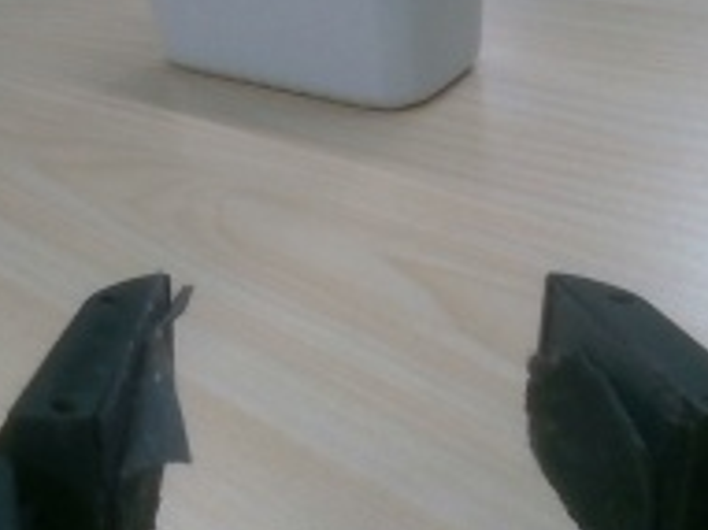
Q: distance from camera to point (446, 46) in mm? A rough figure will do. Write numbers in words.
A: three hundred nine millimetres
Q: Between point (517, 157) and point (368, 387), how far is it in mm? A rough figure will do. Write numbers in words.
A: one hundred seventeen millimetres
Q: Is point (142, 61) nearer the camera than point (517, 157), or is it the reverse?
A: point (517, 157)
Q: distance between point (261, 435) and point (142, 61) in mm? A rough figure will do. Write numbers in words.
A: two hundred forty-seven millimetres
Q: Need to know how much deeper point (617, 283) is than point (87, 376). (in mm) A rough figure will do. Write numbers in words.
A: one hundred forty-five millimetres
